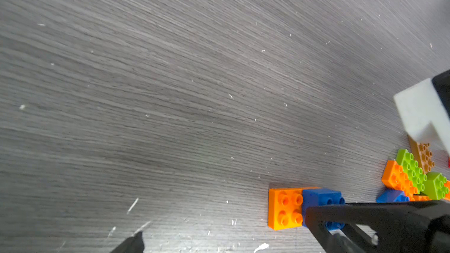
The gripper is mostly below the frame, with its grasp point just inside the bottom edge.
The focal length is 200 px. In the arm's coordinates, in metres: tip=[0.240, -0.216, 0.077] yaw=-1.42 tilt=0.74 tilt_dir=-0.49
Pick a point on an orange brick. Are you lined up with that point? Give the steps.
Orange brick: pixel (284, 208)
Where the gripper would land if it went straight down: (189, 216)
Gap right in the picture ≈ 0.084 m
Gap up in the picture ≈ -0.002 m
Picture right, in the arm's axes = (cos(yaw), sin(yaw)) = (cos(-1.42), sin(-1.42)) = (0.150, -0.989)
Picture up, in the arm's axes = (-sin(yaw), cos(yaw)) = (0.989, 0.150)
Move = gap right × picture right + gap up × picture up = 0.084 × (0.150, -0.989) + (-0.002) × (0.989, 0.150) = (0.011, -0.083) m
New position = tip + move = (0.240, -0.216) + (0.011, -0.083) = (0.251, -0.299) m
Distance to move = √(0.011² + (-0.083)²) = 0.084 m
Lined up (within 0.02 m)? 0.084 ≥ 0.02, so no
